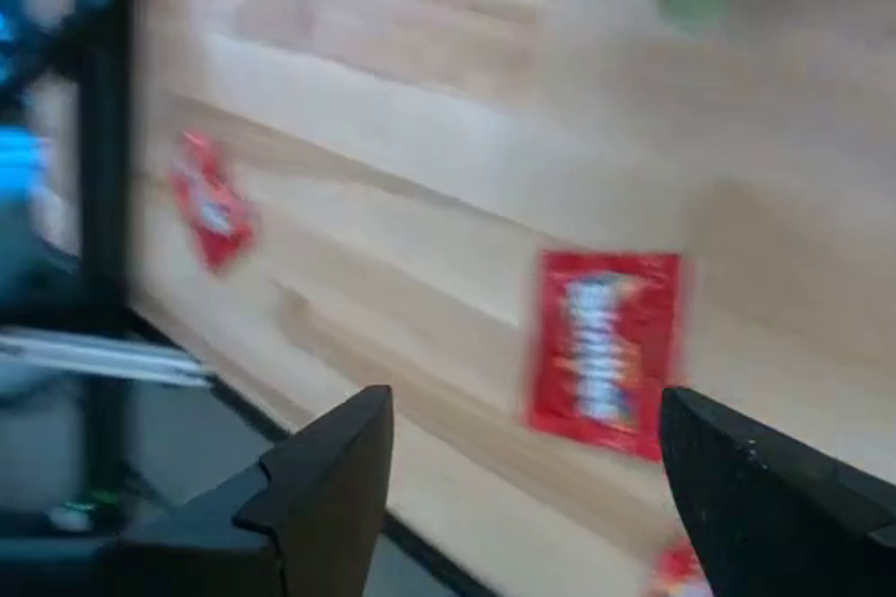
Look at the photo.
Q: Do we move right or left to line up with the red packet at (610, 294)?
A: For the red packet at (610, 294), it's right.
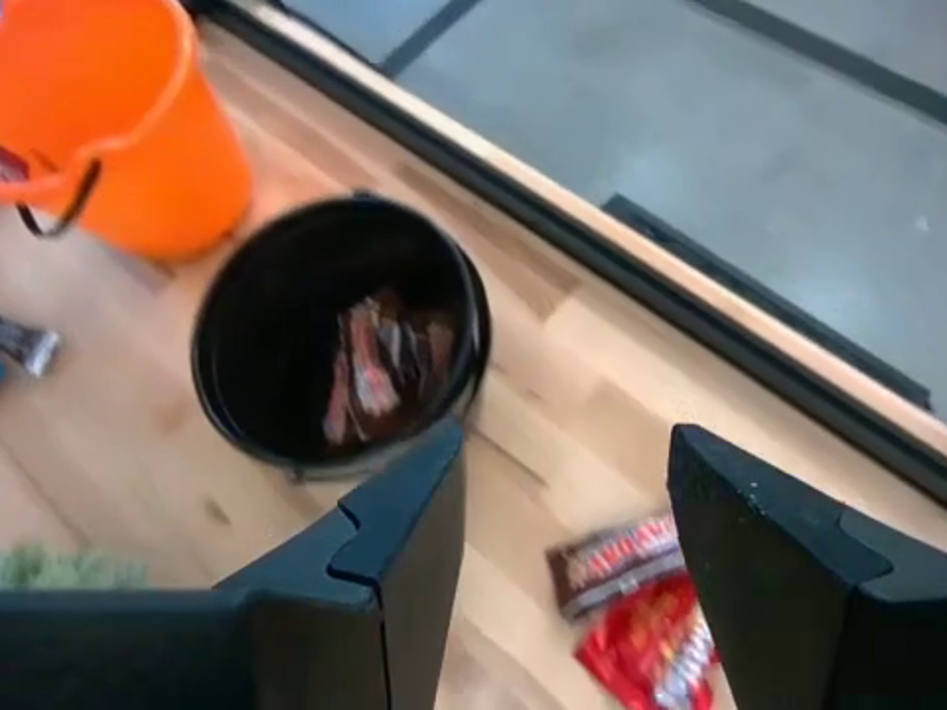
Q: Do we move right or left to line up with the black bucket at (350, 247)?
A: For the black bucket at (350, 247), it's left.
